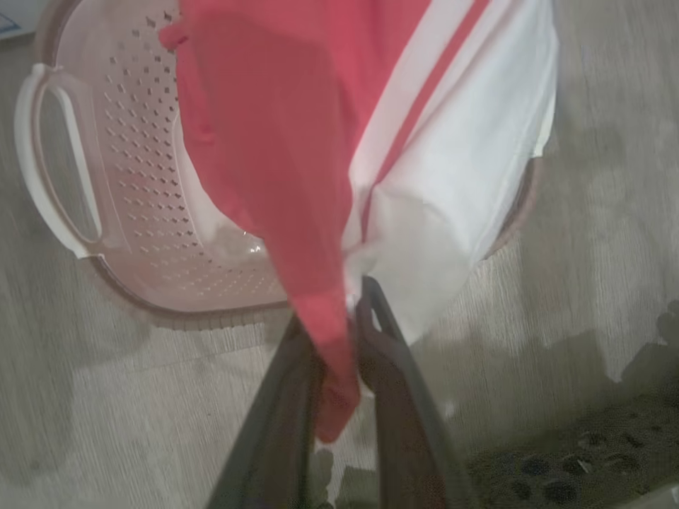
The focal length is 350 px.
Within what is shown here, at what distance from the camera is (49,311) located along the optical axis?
14.22 inches

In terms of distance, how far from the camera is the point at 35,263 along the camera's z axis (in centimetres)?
35.8

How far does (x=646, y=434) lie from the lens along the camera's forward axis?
318 mm

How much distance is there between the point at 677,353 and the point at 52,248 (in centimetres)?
82.4

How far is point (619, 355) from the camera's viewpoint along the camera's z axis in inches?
18.07

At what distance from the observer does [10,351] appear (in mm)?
358

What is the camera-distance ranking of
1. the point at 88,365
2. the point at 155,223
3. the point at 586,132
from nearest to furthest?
the point at 155,223 < the point at 88,365 < the point at 586,132

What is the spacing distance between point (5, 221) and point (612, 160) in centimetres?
73.3

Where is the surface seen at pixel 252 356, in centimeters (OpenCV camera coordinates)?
(-9.8, 11.5, 38.9)

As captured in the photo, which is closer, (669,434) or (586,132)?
(669,434)

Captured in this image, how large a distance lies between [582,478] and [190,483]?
1.345ft

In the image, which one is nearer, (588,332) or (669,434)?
(669,434)

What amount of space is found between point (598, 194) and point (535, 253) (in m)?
0.13

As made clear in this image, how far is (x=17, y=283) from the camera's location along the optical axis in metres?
0.36

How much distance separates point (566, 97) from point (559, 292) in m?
0.26

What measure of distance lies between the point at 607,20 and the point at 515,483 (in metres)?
0.60

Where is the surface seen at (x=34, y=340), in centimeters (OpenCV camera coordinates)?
(-32.0, 9.0, 36.0)

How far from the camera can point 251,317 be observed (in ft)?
0.72

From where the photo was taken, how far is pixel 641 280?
469mm

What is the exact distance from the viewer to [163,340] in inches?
14.80

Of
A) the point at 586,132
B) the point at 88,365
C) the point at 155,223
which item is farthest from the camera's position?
the point at 586,132

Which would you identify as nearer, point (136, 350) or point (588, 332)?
point (136, 350)

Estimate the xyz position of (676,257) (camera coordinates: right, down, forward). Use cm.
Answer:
(50.4, 0.4, 47.8)
